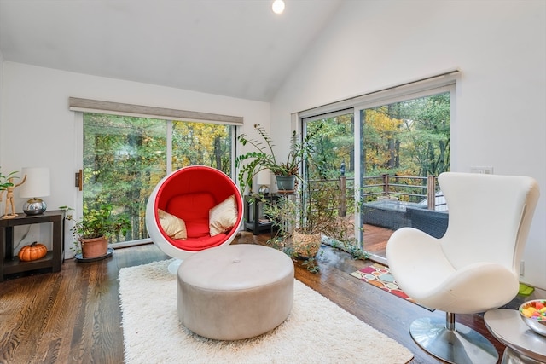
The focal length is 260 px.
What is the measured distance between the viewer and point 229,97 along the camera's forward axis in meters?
4.29

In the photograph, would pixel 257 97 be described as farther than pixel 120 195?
Yes

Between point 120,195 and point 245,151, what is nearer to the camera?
point 120,195

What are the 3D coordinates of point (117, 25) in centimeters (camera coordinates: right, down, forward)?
(-167, -169, 281)

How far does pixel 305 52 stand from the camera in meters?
3.83

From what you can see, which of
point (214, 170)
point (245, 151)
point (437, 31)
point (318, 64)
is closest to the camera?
point (437, 31)

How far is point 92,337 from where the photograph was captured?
1.70 metres

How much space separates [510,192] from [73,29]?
407cm

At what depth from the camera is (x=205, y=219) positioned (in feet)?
10.5

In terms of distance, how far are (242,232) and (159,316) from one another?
8.36ft

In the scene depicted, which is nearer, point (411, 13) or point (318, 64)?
point (411, 13)

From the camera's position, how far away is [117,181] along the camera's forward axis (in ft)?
11.5

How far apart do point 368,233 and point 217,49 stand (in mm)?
3059

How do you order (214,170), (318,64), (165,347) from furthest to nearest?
(318,64) > (214,170) > (165,347)

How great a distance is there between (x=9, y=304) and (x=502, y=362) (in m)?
3.36

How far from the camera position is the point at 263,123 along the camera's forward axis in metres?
4.68

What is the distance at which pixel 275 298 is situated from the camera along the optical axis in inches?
65.7

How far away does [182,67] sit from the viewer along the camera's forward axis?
352cm

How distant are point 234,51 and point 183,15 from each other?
78cm

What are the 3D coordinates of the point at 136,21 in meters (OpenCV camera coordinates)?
(-1.48, -1.73, 2.83)

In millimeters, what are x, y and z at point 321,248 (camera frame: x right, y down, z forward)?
(650, 898, 3535)

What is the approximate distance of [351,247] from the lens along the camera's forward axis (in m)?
3.25

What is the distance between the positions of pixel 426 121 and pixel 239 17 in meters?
2.41
